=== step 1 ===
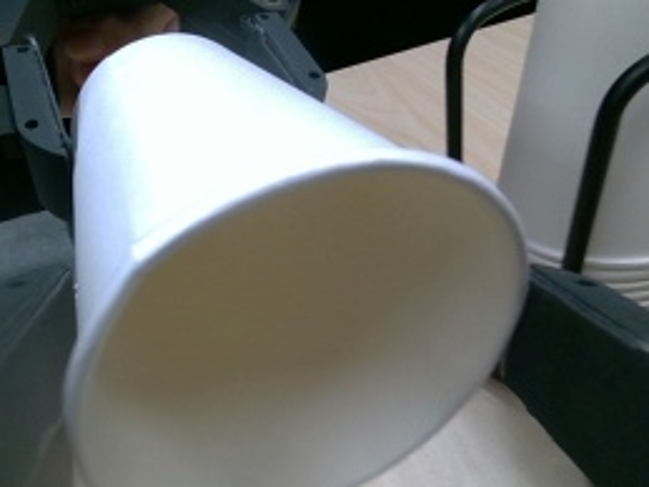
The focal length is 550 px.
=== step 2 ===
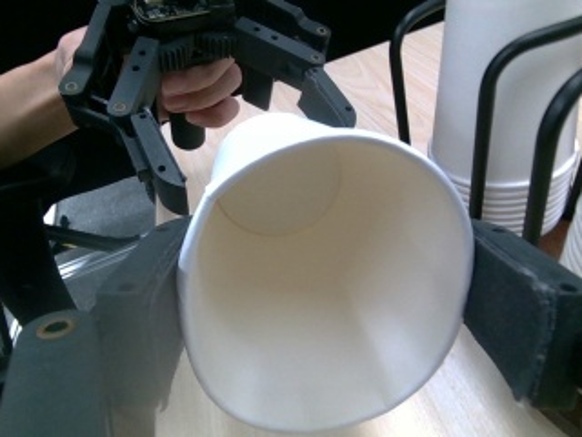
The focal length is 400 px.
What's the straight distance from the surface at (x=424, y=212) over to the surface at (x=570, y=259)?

8.9 cm

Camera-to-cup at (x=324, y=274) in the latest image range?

14.8 cm

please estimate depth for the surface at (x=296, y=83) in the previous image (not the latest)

13.6 cm

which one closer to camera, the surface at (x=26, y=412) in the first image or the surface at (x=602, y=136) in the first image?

the surface at (x=26, y=412) in the first image

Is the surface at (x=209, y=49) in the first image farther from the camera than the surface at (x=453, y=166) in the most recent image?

no

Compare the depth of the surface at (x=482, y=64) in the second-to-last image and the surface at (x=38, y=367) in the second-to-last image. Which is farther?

the surface at (x=482, y=64) in the second-to-last image

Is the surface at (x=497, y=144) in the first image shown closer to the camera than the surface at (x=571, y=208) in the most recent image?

no

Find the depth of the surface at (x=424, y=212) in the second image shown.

9.6 cm

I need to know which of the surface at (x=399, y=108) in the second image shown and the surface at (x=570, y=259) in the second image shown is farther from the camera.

the surface at (x=399, y=108) in the second image shown

